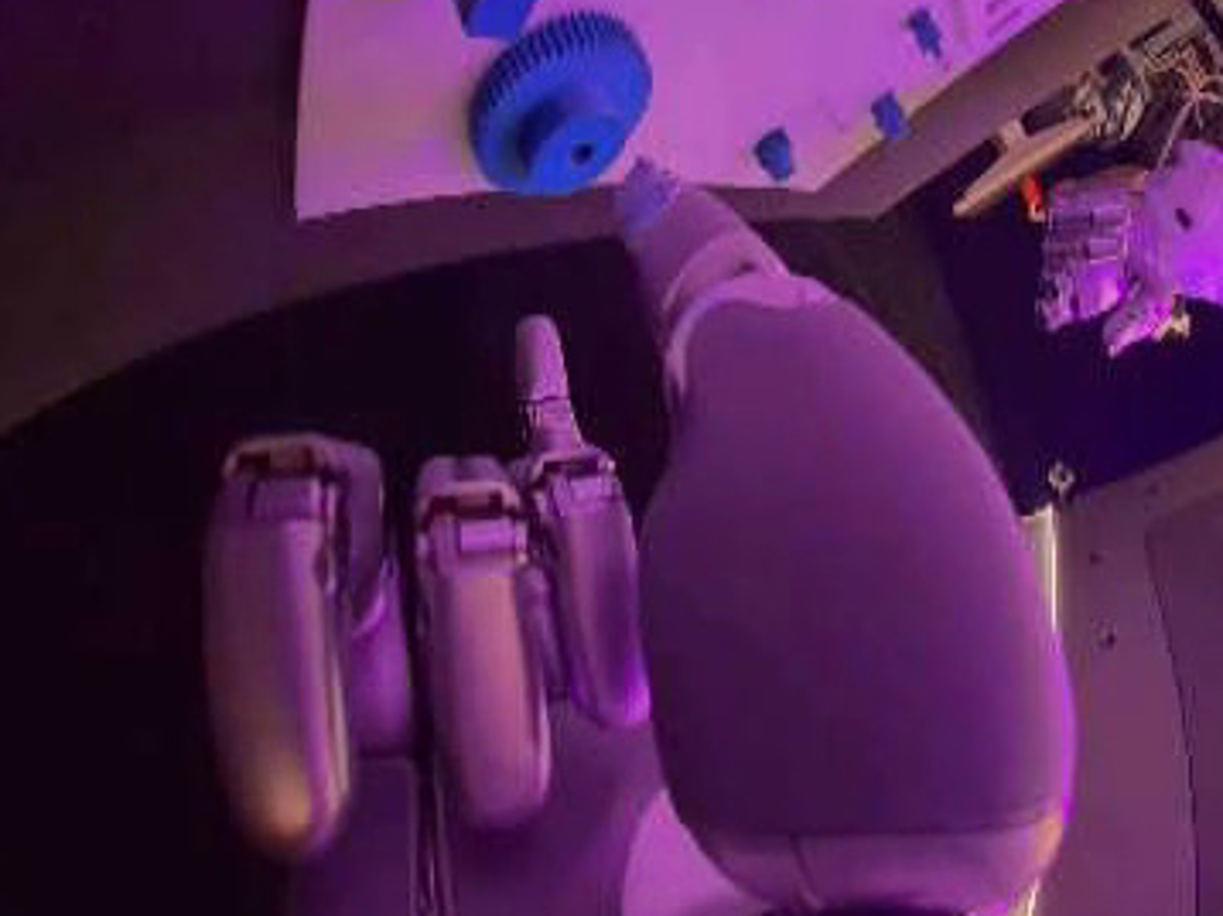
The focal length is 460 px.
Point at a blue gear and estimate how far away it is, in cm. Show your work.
Location: (558, 107)
Edge pixels: (488, 177), (631, 35)
Apparent size = √((631 − 488)² + (177 − 35)²) = 202 px
Physical size ≈ 5.5 cm
Depth = focal length × physical size / apparent size = 460 × 5.5 / 202 = 12.5 cm
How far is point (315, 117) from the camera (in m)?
0.090
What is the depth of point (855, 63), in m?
0.207
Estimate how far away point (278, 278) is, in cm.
13.6
